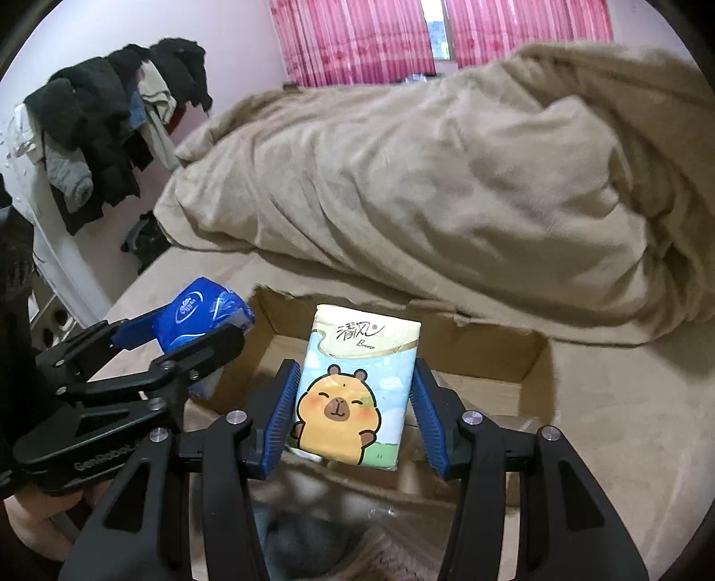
How far from the camera would you say pixel (229, 300) is? Give it in centimeters. Answer: approx. 15.5 centimetres
Let me check the distance from pixel (392, 78) to pixel (518, 292). Give it in centimeters. Answer: approx. 247.1 centimetres
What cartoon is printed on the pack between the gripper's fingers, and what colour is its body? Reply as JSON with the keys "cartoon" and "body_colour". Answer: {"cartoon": "smiling round-eared animal", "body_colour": "orange-yellow"}
What is the true 3D distance from pixel (152, 298) to the blue pack at (201, 313)? Give it in centimeters. Answer: approx. 36.1 centimetres
Tell which is farther away: pixel (219, 433) or the blue pack at (201, 313). Answer: the blue pack at (201, 313)
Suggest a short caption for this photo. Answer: Gripper holding a pack over a cardboard box
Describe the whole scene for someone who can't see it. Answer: In a bedroom, a black gripper with blue pads holds a small printed pack above an open cardboard box on a bed, while a second gripper on the left holds a blue item. A crumpled beige cover lies behind the box. Clothes hang on the wall at the left, and pink curtains cover the window at the back.
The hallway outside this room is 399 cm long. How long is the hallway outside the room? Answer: 399 cm
